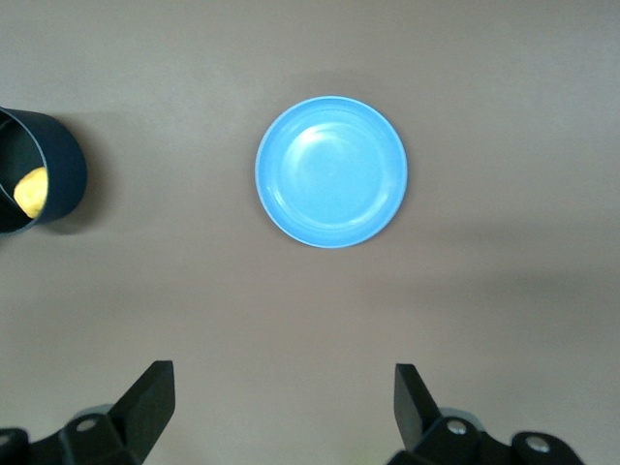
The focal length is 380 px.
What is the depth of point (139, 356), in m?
0.612
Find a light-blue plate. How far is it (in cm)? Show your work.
Pixel: (332, 159)
Endpoints: (256, 171), (407, 171)
Apparent span = 407 − 256 = 151 px
Actual span ≈ 20.0 cm
Depth = focal length × actual span / apparent span = 380 × 20.0 / 151 = 50.3 cm
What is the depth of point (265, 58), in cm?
49.2
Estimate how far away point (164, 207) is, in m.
0.552
